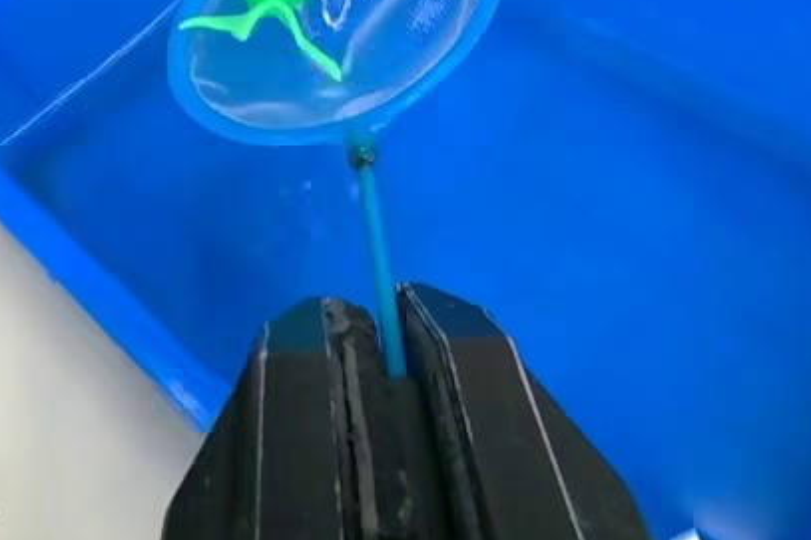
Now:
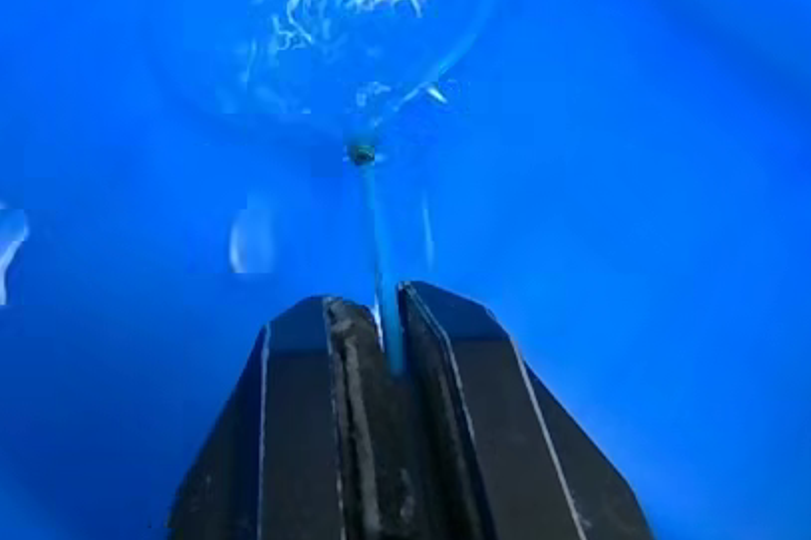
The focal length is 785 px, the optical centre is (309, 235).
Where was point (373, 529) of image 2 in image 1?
on the gripper
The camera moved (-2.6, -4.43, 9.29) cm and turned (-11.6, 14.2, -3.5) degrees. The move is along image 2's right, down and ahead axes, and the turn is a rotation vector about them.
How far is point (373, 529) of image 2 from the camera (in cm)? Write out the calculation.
Same point in image 1: it moves with the camera, so can't triangulate
Depth ≈ 6.2 cm
